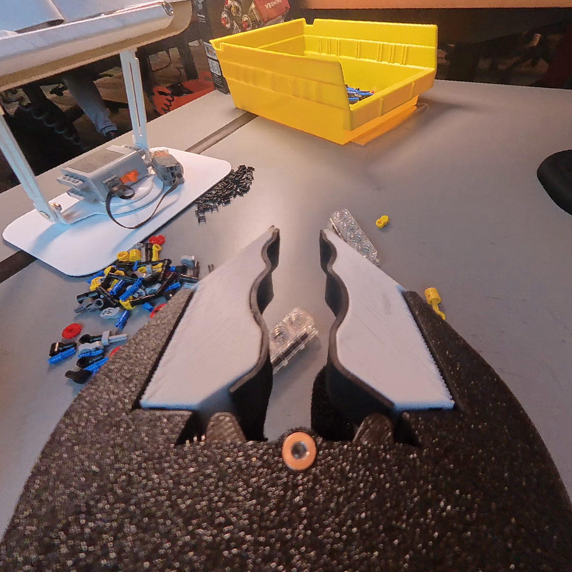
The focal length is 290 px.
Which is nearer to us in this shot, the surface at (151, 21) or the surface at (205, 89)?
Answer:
the surface at (151, 21)
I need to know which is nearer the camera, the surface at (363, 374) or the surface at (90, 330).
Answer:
the surface at (363, 374)
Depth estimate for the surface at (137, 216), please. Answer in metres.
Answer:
0.33 metres
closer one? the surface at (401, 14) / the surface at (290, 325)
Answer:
the surface at (290, 325)
